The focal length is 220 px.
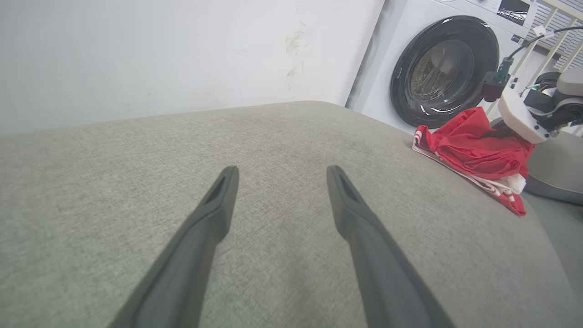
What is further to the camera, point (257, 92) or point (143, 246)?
point (257, 92)

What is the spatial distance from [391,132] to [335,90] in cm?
61.3

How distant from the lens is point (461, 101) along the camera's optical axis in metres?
1.010

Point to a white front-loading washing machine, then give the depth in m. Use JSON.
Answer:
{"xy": [437, 68], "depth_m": 1.021}

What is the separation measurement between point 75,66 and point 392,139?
0.554m

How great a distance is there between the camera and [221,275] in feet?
0.393

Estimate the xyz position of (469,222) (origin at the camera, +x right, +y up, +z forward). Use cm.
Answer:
(19.3, -7.5, 23.6)

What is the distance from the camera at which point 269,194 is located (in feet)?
0.615

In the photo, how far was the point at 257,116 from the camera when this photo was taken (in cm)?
36.9

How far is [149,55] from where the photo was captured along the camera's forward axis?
0.418m

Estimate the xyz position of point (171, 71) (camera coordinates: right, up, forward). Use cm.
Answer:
(-24.9, 17.2, 46.2)

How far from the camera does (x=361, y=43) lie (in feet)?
3.285

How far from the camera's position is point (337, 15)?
2.565ft

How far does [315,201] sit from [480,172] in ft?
0.982

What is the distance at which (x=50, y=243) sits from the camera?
111mm

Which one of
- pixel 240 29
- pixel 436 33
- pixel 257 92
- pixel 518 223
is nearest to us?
pixel 518 223

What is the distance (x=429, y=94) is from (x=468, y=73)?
175mm

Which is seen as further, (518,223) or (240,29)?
(240,29)
